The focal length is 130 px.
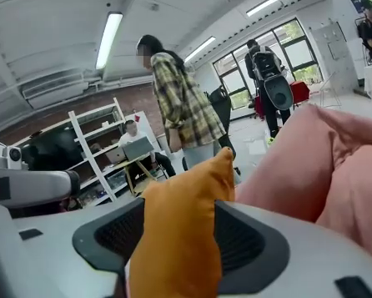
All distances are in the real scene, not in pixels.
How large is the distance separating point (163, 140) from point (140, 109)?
1233 mm

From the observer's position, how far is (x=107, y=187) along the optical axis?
7.343 ft

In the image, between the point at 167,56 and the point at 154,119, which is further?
the point at 154,119

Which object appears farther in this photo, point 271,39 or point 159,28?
point 271,39

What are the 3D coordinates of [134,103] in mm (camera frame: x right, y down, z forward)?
(-1545, -1350, 3462)

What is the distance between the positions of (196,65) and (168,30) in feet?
9.611

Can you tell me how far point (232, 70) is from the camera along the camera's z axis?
437.8 centimetres

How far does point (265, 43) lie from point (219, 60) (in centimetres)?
193.2

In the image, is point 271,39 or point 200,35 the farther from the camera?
point 271,39

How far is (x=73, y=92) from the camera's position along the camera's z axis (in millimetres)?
2106

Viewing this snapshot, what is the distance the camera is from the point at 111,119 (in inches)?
116.86

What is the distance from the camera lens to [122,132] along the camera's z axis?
10.188 feet

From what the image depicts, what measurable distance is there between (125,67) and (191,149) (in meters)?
3.486

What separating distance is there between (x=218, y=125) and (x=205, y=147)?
175mm

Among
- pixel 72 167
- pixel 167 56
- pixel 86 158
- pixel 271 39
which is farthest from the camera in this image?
pixel 271 39

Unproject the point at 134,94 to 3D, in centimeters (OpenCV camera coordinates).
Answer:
(-157.9, -166.5, 348.1)

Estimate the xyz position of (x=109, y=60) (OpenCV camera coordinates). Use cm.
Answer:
(-171.7, -198.4, 216.1)

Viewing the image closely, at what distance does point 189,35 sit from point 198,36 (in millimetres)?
267

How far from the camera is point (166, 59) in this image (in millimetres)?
616

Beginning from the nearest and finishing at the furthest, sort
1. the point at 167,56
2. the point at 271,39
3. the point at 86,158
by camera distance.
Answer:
the point at 167,56 < the point at 86,158 < the point at 271,39

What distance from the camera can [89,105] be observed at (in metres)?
2.622

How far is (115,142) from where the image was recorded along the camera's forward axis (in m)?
2.624

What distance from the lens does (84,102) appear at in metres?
2.537
